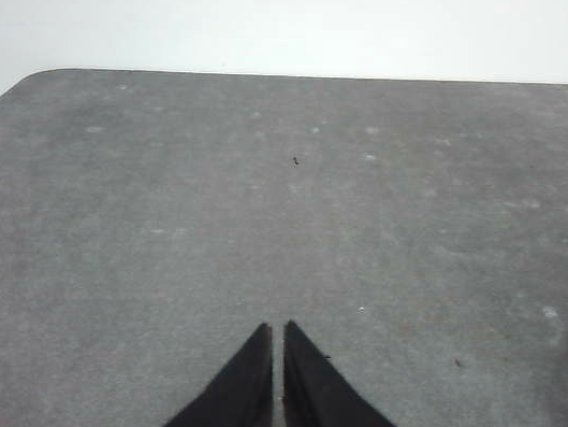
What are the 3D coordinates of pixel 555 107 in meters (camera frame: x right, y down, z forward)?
(0.361, -0.141, 0.658)

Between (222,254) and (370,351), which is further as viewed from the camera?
(222,254)

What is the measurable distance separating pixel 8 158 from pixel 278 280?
0.987 feet

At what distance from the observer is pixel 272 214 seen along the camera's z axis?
395mm

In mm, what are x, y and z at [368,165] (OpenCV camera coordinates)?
(83, -48, 481)

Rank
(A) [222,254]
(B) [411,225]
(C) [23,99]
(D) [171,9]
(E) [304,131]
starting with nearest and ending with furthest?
(A) [222,254] < (B) [411,225] < (E) [304,131] < (C) [23,99] < (D) [171,9]

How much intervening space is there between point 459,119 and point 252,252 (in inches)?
14.60

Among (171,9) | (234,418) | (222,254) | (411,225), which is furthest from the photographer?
(171,9)

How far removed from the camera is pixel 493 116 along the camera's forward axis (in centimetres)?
61.7

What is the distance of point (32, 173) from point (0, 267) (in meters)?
0.134

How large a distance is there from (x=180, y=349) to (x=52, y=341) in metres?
0.073

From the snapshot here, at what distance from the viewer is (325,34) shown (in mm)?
687

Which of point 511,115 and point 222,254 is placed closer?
point 222,254

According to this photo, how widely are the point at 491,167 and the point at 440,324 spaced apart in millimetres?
250

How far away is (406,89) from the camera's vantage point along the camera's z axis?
689 mm

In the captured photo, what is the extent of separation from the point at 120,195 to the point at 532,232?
336 mm

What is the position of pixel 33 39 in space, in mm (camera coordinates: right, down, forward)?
(-337, -235, 660)

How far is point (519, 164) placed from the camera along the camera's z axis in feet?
1.645

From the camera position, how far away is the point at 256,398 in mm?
89

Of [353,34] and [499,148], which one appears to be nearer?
[499,148]

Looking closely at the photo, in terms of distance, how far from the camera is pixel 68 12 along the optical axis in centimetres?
64.5

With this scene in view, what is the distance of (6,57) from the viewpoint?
0.668 meters

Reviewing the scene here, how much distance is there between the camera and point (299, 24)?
676 millimetres
